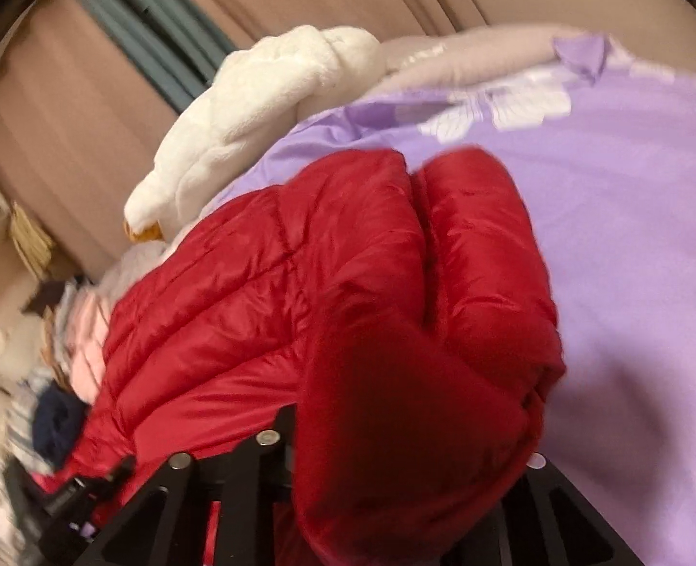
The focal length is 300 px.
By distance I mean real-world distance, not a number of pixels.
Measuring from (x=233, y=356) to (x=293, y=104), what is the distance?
1.157ft

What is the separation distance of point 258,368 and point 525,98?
1.061 ft

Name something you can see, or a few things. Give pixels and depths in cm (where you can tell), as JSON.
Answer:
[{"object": "white plush goose", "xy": [263, 119], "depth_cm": 36.7}, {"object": "purple sheet", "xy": [650, 216]}]

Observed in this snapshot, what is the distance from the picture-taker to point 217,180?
431 millimetres

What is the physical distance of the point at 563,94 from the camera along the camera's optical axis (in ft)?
0.604

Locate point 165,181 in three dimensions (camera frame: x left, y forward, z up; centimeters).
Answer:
(33.0, 44.9, 19.0)

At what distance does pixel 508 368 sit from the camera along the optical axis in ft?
0.248

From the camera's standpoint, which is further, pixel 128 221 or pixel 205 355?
pixel 128 221

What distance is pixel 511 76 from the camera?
0.256 m

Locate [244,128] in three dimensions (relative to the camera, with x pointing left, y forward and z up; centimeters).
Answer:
(15.0, 37.3, 22.4)

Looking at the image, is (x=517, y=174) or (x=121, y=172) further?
(x=121, y=172)

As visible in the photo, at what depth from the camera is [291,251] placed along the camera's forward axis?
170mm

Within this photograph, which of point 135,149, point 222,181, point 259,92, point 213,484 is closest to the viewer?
point 213,484

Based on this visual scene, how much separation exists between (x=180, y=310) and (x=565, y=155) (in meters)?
0.261

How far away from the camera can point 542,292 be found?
0.092 meters

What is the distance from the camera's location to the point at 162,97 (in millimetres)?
842

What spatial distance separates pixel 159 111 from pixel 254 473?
1.322m

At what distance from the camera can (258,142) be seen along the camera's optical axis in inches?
15.58
